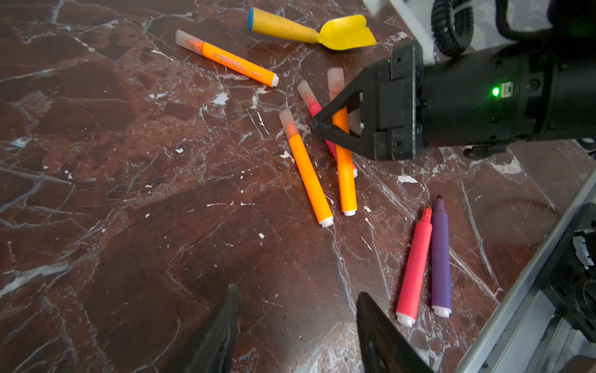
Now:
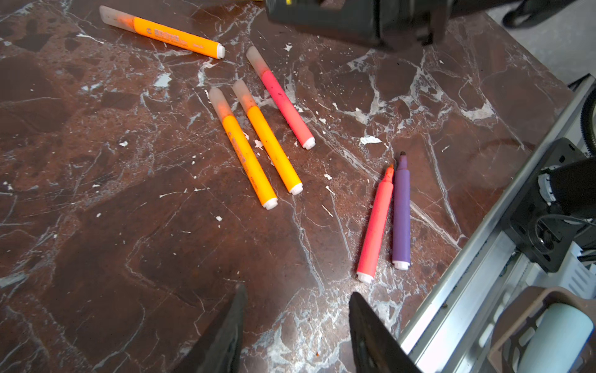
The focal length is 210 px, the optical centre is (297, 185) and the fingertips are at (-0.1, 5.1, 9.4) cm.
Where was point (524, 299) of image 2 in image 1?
[576, 368]
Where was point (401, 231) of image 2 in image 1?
[441, 274]
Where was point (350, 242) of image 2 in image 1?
[388, 279]
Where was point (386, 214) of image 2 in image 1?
[426, 254]
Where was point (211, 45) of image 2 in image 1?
[269, 74]
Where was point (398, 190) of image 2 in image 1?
[437, 232]
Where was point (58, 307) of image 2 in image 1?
[94, 306]
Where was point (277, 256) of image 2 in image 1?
[315, 283]
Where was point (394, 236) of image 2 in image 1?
[432, 279]
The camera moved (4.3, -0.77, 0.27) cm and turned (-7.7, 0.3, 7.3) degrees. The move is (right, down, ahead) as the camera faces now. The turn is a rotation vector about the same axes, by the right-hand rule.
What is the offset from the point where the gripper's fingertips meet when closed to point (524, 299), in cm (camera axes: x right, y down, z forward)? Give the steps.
In image 1: (576, 368)
Lens distortion: small
Corrected for the turn = (576, 368) rotated by (7.7, -0.3, -7.3) degrees = (566, 291)
Disparity in x = 566 - 524 = 42 px
Pixels from centre = 566 - 297 = 269 px
Depth = (focal length * move right - pixels from centre * move ahead) / disparity = (210 * 4.3 - 269 * 0.27) / 42 = (903 - 72.63) / 42 = 830.37 / 42 = 19.8 cm
Right of the camera ≈ 21.6 cm
Down from the camera ≈ 10.1 cm
Offset = (right, down, depth) - fingertips = (21.6, 10.1, 19.8) - (-0.1, 5.1, 9.4) = (21.7, 5.0, 10.4) cm
Is that point where the fingertips would close? no
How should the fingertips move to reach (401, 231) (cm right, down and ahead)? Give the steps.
In image 1: (441, 274)
Lens distortion: small
Corrected for the turn = (441, 274) rotated by (7.7, -0.3, -7.3) degrees = (442, 224)
Disparity in x = 442 - 401 = 41 px
Pixels from centre = 442 - 297 = 145 px
Depth = (focal length * move right - pixels from centre * move ahead) / disparity = (210 * 4.3 - 145 * 0.27) / 41 = (903 - 39.15) / 41 = 863.85 / 41 = 21.1 cm
Right of the camera ≈ 10.5 cm
Down from the camera ≈ 4.3 cm
Offset = (right, down, depth) - fingertips = (10.5, 4.3, 21.1) - (-0.1, 5.1, 9.4) = (10.6, -0.8, 11.7) cm
Is that point where the fingertips would close? no
